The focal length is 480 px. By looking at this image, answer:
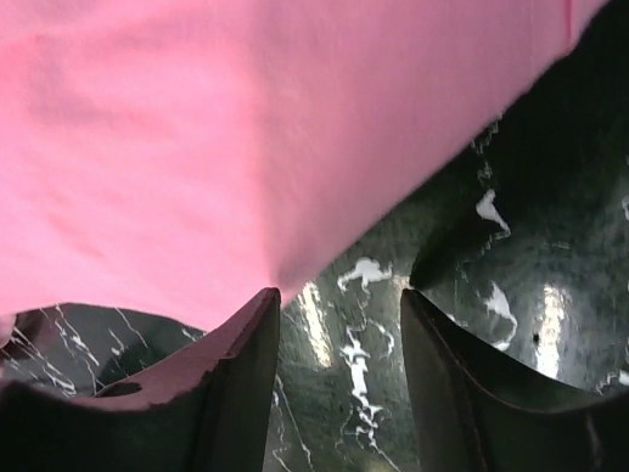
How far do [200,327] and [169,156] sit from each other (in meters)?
0.094

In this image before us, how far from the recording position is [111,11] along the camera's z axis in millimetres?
116

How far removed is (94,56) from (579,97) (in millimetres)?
118

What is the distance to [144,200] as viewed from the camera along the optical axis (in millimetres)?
161

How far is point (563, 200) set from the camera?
0.112 metres

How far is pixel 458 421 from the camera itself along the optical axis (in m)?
0.075

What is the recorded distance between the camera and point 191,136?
0.443 ft

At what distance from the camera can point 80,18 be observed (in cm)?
11.8

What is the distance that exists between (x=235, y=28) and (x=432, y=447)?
0.102m

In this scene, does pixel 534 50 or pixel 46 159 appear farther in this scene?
pixel 46 159

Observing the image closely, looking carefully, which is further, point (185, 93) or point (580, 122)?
point (185, 93)

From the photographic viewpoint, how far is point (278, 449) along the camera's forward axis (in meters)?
0.276

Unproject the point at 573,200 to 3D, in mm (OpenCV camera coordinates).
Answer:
(62, -9, 111)

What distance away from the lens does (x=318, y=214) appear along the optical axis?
14.0cm

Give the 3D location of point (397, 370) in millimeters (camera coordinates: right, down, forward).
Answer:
(32, 52, 181)

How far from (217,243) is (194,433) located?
0.332 ft

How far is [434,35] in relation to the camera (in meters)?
0.097

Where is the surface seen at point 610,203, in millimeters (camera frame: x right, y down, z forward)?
(69, -8, 107)

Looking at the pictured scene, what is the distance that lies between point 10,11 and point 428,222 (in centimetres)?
11.8

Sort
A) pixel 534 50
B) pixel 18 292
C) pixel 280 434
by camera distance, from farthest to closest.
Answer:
pixel 280 434, pixel 18 292, pixel 534 50

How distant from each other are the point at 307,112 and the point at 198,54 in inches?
1.17

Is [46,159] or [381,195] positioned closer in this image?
[381,195]

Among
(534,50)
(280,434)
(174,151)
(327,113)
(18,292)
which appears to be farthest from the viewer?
(280,434)
